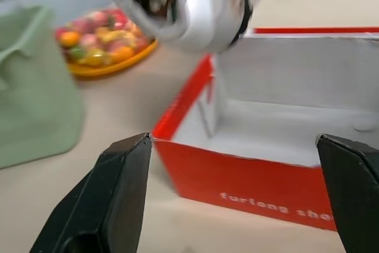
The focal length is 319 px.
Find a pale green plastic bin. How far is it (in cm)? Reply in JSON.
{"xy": [9, 89], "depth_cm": 31.1}
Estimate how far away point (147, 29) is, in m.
0.218
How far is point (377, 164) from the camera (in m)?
0.073
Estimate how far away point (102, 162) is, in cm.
7.5
